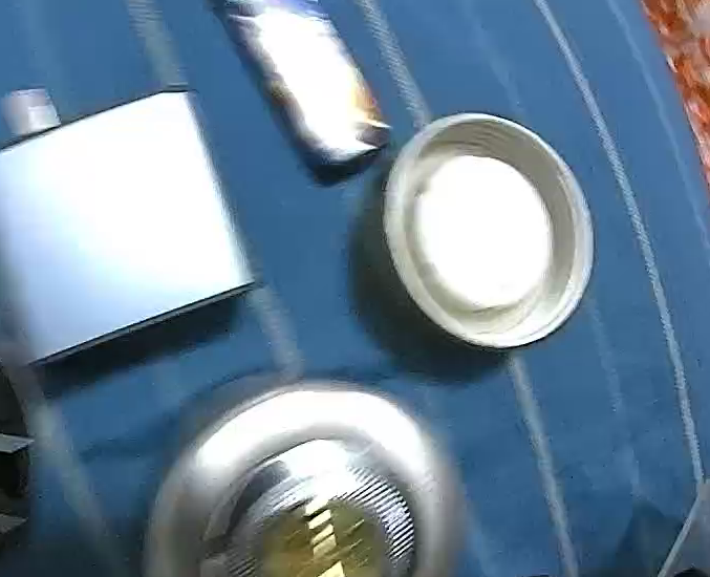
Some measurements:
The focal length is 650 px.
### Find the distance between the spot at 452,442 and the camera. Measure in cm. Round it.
17 cm

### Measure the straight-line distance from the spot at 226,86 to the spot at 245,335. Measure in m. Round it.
0.06 m

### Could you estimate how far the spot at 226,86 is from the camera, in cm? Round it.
16 cm

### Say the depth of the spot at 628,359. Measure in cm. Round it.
19 cm

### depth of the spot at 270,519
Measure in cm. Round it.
12 cm

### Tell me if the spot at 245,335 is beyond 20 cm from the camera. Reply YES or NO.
NO

